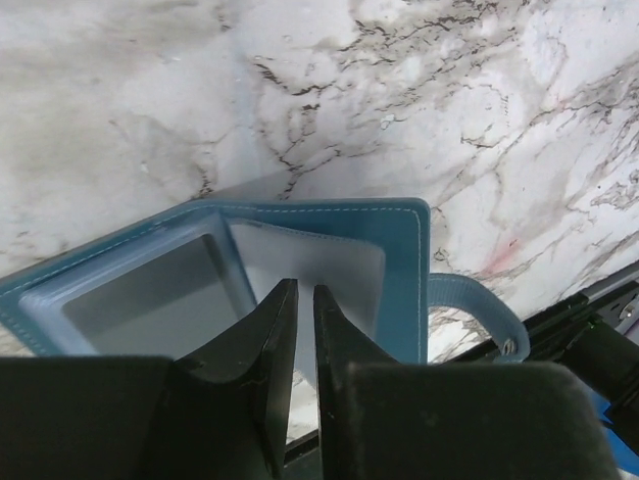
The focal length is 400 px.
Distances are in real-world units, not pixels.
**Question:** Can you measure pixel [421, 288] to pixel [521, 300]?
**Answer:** about 9 inches

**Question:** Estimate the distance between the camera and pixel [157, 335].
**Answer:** about 7 inches

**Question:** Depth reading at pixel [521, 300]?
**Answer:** about 13 inches

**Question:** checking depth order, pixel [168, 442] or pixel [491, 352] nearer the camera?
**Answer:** pixel [168, 442]

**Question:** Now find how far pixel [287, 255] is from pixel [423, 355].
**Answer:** about 3 inches

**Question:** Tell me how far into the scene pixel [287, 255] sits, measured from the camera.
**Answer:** about 6 inches

